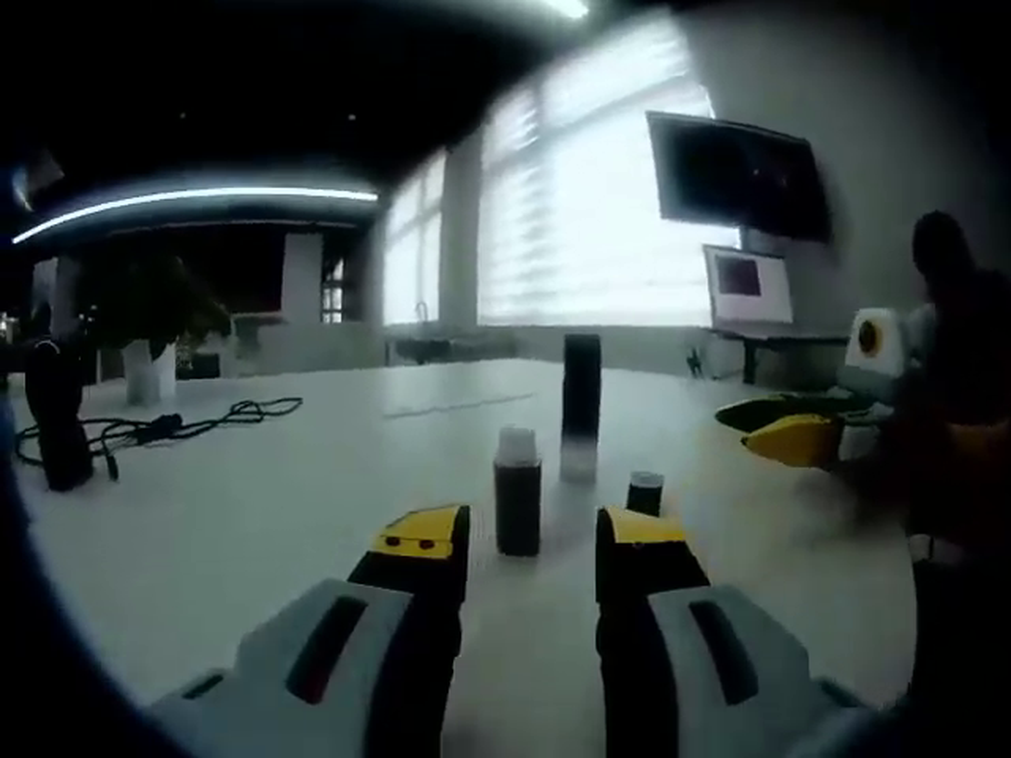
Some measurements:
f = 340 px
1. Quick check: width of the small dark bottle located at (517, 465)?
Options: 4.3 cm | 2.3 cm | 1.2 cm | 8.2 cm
2.3 cm
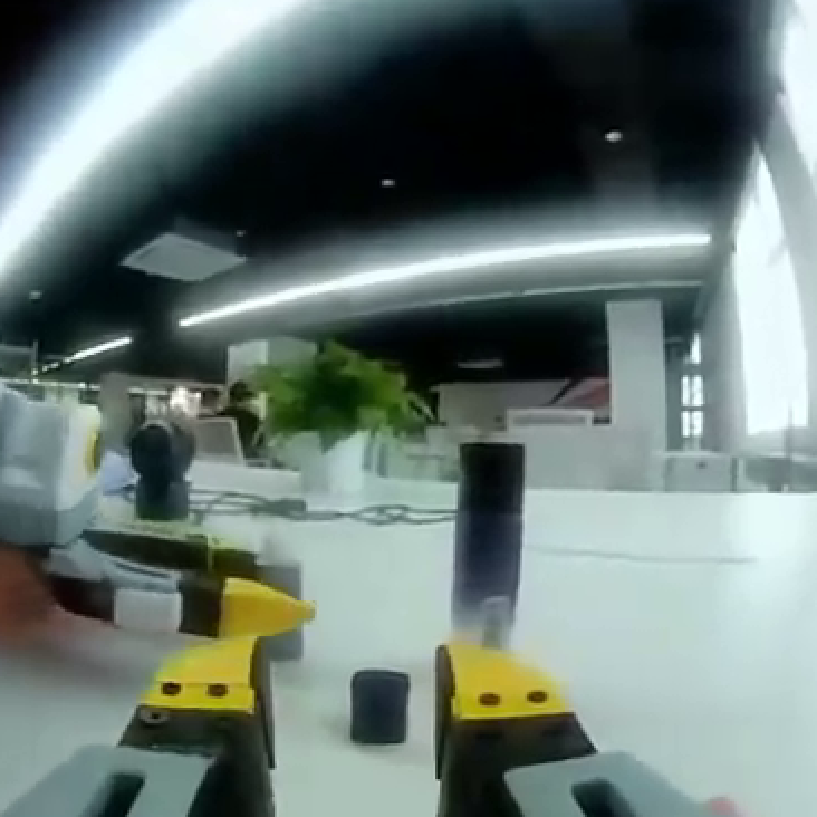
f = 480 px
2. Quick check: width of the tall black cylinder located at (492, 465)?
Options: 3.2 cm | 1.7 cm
3.2 cm
